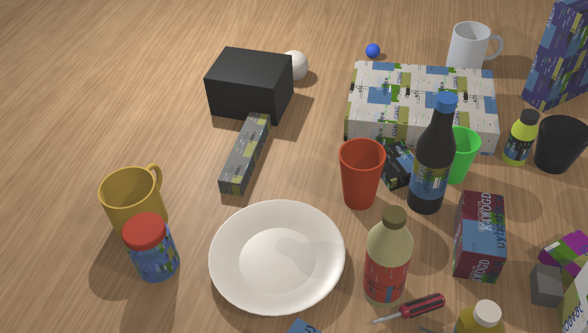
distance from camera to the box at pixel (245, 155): 93cm
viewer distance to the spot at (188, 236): 85cm
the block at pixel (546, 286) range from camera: 72cm
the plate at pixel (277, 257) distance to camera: 80cm
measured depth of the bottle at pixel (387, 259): 65cm
